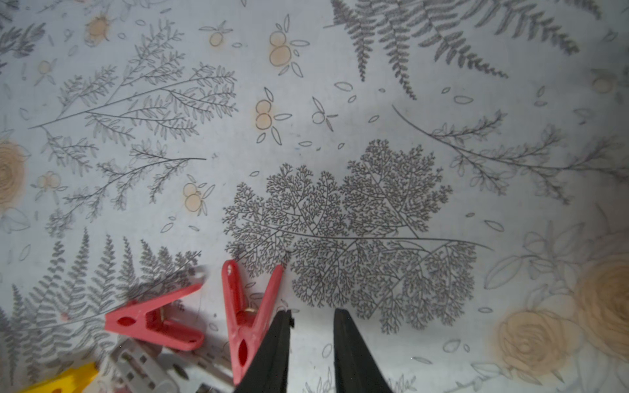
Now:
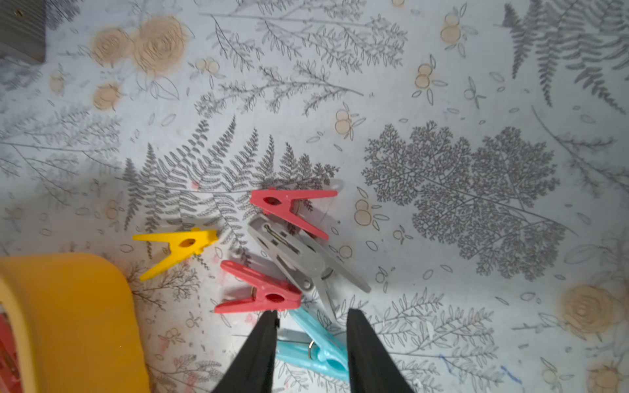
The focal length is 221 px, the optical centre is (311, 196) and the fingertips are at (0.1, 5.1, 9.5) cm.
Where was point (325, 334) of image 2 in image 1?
out of view
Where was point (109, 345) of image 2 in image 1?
out of view
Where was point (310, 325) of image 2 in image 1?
out of view
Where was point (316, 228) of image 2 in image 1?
[190, 332]
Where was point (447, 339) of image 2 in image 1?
out of view
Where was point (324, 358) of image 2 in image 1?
out of view
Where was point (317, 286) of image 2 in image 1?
out of view
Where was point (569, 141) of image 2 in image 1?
[449, 134]
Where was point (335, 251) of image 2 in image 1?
[219, 350]
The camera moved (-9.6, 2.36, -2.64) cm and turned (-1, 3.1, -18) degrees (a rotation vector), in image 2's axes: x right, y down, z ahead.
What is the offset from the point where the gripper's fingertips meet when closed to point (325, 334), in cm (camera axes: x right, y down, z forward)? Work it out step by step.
Match in image 1: out of view, so can't triangulate
Depth by eye: about 13.7 cm
Right of the camera: about 0.9 cm
Down from the camera: about 8.0 cm
Offset = (right, down, depth) - fingertips = (0.9, 8.0, 13.7) - (0.1, 5.1, 9.5) = (0.8, 2.9, 4.2) cm
Would closing now pinch that exact spot? no
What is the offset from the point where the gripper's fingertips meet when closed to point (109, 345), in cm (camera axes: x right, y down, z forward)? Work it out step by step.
Match in image 1: out of view, so can't triangulate
Depth by eye: about 12.7 cm
Right of the camera: about -11.6 cm
Down from the camera: about 8.0 cm
Offset = (right, down, depth) - fingertips = (-11.6, 8.0, 12.7) - (0.1, 5.1, 9.5) = (-11.7, 2.9, 3.2) cm
Would closing now pinch that exact spot? no
